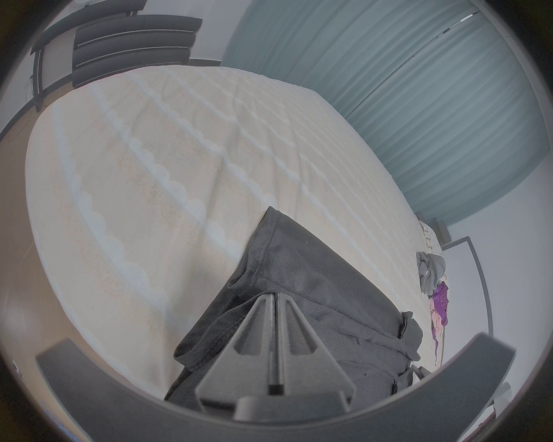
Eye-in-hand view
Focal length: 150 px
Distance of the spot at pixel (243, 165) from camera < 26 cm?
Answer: Yes
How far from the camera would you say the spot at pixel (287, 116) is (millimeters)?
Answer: Approximately 342 mm
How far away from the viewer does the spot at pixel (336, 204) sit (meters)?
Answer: Approximately 0.276 m
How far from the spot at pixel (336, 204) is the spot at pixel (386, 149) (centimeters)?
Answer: Approximately 141.6 cm
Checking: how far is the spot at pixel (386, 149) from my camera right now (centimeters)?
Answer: Approximately 112.6 cm
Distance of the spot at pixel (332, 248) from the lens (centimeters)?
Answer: Approximately 22.0 cm
